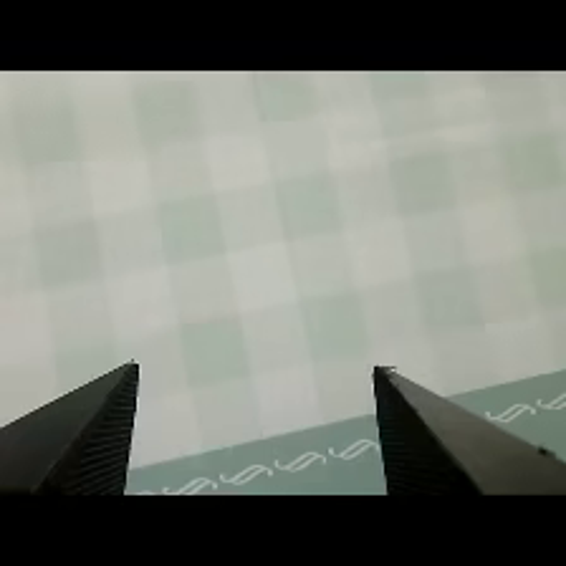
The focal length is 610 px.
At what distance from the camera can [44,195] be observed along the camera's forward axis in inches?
15.04

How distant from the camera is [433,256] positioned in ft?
1.308

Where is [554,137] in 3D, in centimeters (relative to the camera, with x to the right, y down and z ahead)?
(19.9, -10.6, 41.5)

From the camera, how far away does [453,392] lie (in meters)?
0.390

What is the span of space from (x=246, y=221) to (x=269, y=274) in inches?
1.47

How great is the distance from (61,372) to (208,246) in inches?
4.68

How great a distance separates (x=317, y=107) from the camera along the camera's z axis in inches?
15.86

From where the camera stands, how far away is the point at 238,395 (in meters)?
0.377

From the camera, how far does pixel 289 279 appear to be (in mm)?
389

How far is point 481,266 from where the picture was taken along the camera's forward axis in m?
0.401

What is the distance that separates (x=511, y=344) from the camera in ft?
1.302

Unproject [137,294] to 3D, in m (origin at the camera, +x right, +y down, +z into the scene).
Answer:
(-0.079, 0.001, 0.380)

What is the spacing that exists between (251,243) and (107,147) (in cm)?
11.1

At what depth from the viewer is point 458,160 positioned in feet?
1.337

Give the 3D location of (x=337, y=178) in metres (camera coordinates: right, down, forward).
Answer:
(0.048, -0.075, 0.399)

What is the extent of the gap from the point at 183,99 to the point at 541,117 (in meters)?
0.244

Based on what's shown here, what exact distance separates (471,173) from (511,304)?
3.61 inches

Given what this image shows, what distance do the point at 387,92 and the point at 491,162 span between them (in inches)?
3.33
